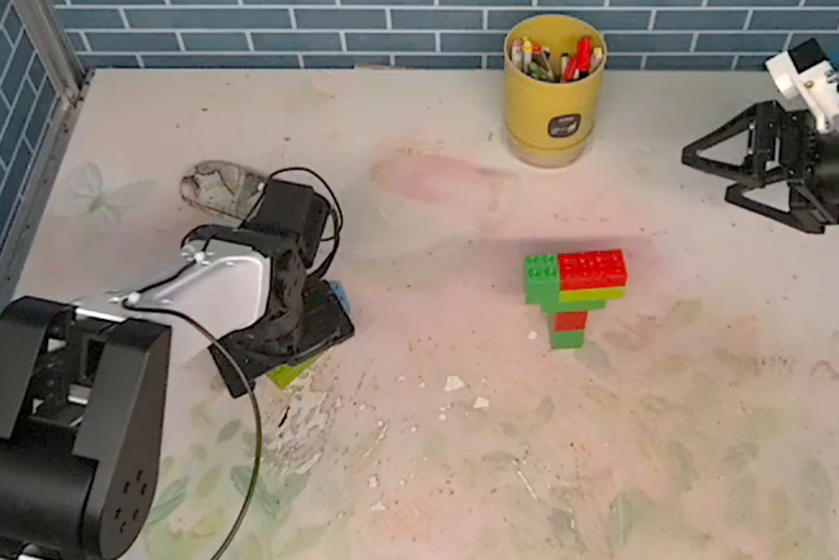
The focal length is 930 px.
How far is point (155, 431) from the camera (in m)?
0.524
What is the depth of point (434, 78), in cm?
124.5
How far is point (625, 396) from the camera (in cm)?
95.1
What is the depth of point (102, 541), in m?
0.484
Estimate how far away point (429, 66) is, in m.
1.252
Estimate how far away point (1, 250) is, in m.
1.116
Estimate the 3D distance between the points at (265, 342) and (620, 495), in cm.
36.3
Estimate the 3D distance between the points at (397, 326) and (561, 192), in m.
0.261
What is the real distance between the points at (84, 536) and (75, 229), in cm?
67.5
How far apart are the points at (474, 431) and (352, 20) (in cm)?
55.2
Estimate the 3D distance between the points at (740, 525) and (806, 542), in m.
0.061
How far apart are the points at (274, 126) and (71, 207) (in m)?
0.257
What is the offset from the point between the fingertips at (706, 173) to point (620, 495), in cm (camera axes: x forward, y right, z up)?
7.6, -6.3, -30.7
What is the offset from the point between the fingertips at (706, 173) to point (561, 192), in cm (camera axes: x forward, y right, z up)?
31.2, -9.8, -2.8
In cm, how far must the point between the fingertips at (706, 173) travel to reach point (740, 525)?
33.7
